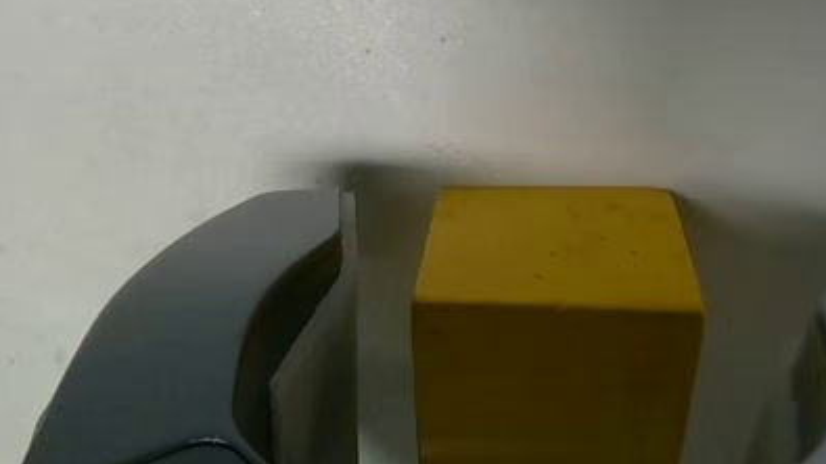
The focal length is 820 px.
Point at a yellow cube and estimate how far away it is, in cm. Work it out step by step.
Pixel: (557, 310)
Opposite edges: (415, 351), (697, 351)
Span in the image = 697 − 415 = 282 px
Real span ≈ 3.7 cm
Distance from the camera = focal length × real span / span in the image = 820 × 3.7 / 282 = 10.8 cm
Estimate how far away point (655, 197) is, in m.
0.128
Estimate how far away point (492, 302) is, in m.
0.109
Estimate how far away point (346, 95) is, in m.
0.137
